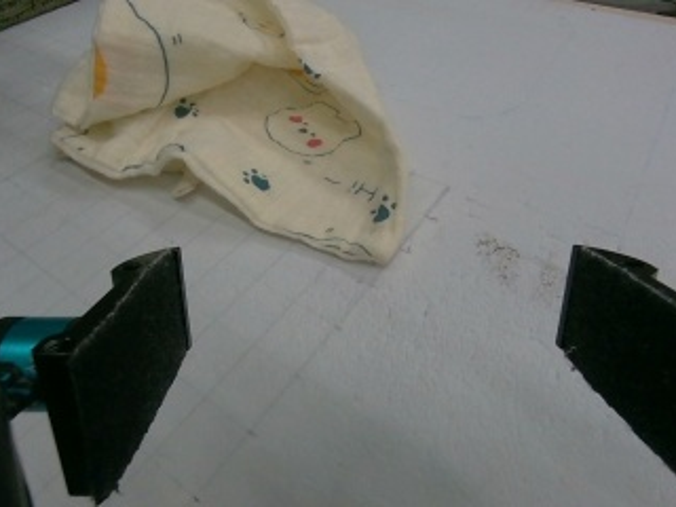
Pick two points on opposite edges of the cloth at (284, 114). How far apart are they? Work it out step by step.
Physical span ≈ 15.5 cm
Opposite edges: (93, 49), (401, 155)
Apparent span = √((401 − 93)² + (155 − 49)²) = 326 px
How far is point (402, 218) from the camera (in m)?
0.198
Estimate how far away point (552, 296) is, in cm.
17.5
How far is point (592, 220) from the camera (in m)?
0.201
